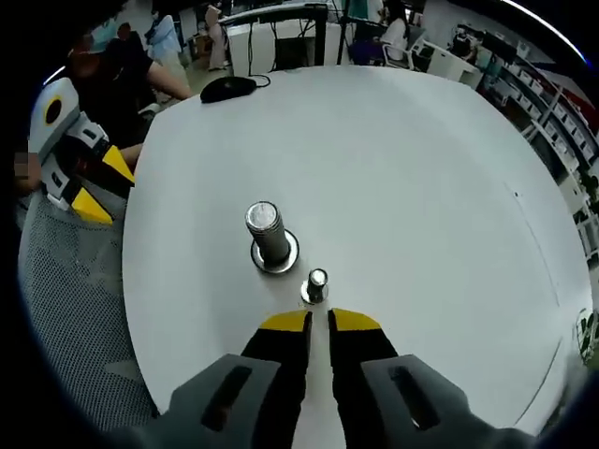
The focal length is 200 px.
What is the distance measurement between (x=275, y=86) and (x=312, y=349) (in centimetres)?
41.1

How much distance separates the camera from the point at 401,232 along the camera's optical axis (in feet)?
0.564

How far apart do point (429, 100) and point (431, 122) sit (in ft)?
0.403

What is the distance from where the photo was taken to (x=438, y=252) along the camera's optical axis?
16.3 cm

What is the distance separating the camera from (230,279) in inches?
5.83

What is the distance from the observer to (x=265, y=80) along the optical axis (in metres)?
0.329

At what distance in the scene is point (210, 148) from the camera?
0.223m

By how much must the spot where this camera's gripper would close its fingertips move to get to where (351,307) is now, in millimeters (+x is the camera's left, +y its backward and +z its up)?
(-20, -13, -10)

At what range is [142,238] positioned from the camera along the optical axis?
0.525ft

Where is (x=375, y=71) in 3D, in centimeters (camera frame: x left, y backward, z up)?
(-17.2, -39.1, 40.4)

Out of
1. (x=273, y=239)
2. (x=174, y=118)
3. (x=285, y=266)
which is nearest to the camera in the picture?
(x=273, y=239)

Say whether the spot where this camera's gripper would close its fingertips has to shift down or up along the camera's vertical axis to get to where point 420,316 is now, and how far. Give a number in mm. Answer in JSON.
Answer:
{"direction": "down", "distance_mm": 24}

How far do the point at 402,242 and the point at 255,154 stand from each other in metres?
0.185

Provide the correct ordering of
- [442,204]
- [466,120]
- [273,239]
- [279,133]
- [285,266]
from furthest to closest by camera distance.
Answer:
[466,120]
[279,133]
[442,204]
[285,266]
[273,239]

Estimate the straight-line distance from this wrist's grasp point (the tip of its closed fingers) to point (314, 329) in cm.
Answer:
2.6

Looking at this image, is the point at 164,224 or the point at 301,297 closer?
the point at 301,297

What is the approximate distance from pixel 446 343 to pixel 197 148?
364 millimetres

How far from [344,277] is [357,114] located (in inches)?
9.49

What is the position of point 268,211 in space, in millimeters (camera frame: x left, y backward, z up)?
(22, -100, 6)

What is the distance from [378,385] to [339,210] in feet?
0.494

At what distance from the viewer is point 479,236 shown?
6.75 inches

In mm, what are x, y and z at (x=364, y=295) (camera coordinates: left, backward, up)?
(-42, -145, -57)

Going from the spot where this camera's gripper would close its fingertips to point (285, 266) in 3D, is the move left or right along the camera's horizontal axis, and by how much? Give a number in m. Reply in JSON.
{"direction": "left", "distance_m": 0.029}

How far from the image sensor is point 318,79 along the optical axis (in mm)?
334

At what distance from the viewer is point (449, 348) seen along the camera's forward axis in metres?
0.117

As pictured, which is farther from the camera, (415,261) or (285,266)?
(415,261)

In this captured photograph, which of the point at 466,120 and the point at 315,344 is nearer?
the point at 315,344
